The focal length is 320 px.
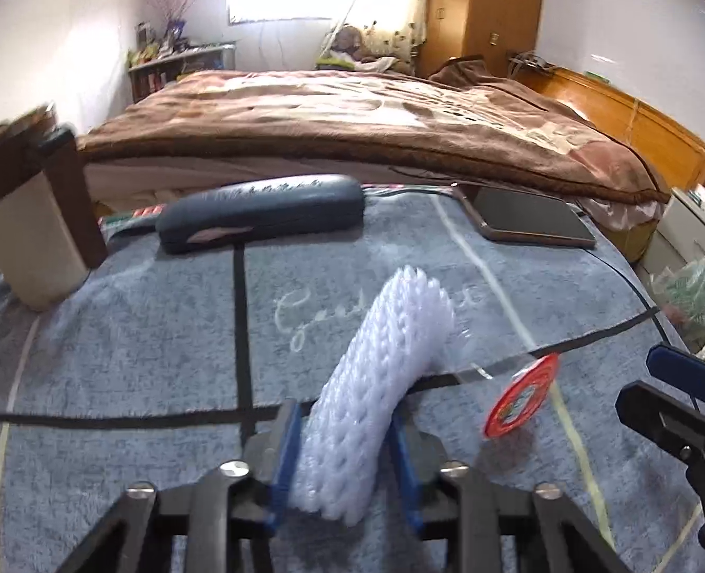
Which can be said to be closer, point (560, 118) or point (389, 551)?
point (389, 551)

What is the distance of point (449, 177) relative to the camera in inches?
22.40

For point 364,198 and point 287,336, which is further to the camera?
point 364,198

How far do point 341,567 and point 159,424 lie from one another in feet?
0.314

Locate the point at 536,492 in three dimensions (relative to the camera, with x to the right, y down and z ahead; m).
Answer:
(0.047, 0.050, 0.059)

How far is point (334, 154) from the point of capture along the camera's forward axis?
0.504m

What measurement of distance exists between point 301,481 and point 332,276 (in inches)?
4.82

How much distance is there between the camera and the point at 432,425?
0.125 meters

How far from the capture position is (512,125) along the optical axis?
104.3cm

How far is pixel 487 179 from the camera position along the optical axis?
0.594 m

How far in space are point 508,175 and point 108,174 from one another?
0.745m

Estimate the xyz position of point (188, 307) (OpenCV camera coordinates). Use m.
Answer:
(-0.089, 0.010, 0.161)

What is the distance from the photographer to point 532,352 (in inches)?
6.31

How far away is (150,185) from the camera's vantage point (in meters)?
0.433

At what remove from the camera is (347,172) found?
515 millimetres

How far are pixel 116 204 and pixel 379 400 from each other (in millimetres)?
566

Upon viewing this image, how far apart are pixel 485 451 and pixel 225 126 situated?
1.893 feet

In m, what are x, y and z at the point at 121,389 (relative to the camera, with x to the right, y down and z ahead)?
(-0.112, 0.046, 0.121)

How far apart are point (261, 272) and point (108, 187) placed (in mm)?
438

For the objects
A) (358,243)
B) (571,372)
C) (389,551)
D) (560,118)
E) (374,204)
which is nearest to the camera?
(389,551)

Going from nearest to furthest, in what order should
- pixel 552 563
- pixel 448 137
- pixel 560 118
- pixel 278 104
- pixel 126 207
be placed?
pixel 552 563 → pixel 126 207 → pixel 448 137 → pixel 278 104 → pixel 560 118

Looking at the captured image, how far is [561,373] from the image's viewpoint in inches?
5.94

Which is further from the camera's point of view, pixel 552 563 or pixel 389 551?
pixel 389 551
